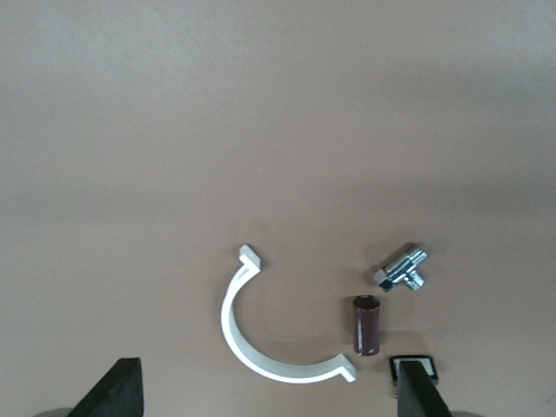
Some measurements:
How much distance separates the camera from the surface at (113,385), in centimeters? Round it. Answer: approx. 13 cm
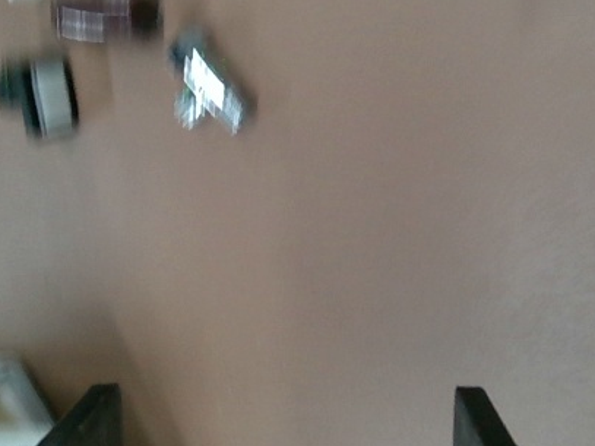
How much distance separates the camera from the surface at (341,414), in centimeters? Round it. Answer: approx. 40 cm
